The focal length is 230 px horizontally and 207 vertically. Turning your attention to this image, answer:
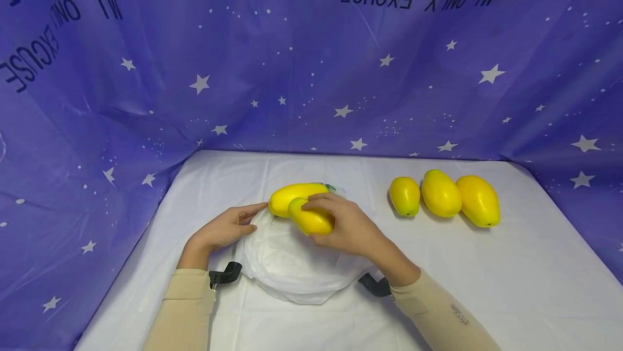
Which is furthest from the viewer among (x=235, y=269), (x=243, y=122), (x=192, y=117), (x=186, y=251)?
(x=243, y=122)

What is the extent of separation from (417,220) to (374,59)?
40.4cm

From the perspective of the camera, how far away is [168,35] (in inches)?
13.53

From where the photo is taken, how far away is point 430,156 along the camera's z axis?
2.215ft

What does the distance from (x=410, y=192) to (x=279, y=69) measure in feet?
1.401

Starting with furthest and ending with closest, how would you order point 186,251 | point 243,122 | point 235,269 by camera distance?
1. point 243,122
2. point 235,269
3. point 186,251

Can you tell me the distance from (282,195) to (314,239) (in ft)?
0.554

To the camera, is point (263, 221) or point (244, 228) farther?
point (263, 221)

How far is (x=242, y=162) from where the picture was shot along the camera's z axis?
658 millimetres

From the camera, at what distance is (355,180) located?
633 millimetres

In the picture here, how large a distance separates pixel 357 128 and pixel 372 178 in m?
0.160

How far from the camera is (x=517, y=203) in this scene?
58.5cm

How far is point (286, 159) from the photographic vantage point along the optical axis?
0.677 metres

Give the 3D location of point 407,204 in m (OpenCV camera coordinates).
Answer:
(0.220, 0.073, 0.530)

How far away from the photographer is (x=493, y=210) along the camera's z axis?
506 mm

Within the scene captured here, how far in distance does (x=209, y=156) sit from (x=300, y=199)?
0.372 meters

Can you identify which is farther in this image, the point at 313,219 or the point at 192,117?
the point at 192,117

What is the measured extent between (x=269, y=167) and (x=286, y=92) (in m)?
0.238

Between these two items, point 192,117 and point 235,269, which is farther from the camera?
point 192,117

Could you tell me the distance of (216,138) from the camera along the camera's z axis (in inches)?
26.04

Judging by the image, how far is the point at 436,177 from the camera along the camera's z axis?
0.564 meters

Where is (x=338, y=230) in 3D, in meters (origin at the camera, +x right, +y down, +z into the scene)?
(0.040, 0.095, 0.358)

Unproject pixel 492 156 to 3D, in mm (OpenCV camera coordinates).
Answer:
(540, -66, 686)
